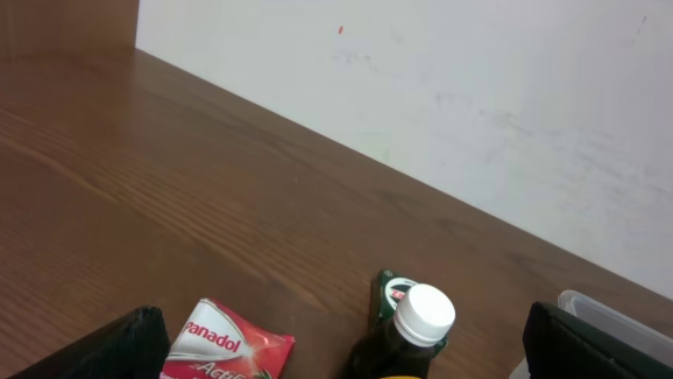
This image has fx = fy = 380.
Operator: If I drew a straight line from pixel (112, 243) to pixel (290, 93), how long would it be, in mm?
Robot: 389 millimeters
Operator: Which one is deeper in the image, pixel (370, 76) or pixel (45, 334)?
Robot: Pixel (370, 76)
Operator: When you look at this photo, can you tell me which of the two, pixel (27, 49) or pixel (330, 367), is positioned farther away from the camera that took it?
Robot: Pixel (27, 49)
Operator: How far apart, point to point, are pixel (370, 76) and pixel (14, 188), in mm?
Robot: 448 millimeters
